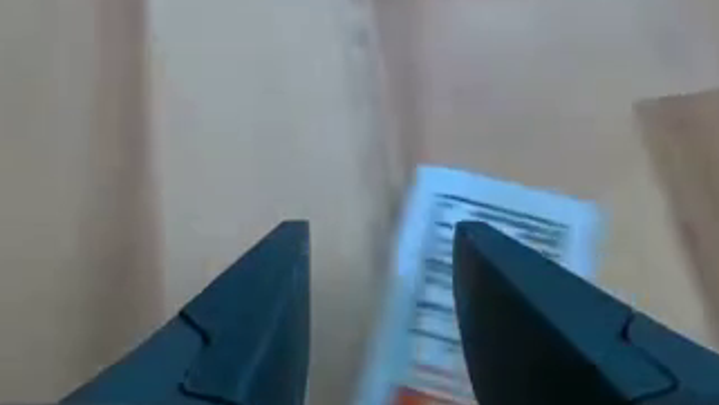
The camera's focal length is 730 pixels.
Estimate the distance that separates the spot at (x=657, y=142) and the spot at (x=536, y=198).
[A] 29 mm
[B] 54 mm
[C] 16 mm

A

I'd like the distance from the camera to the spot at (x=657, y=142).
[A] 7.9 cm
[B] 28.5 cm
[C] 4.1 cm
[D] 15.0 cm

D

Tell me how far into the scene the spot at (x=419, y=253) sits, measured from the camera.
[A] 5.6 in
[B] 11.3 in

A

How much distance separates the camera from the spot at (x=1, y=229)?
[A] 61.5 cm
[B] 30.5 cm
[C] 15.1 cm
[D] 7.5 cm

C

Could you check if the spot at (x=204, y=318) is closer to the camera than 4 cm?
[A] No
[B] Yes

A

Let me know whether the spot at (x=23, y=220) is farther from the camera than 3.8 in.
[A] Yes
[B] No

A

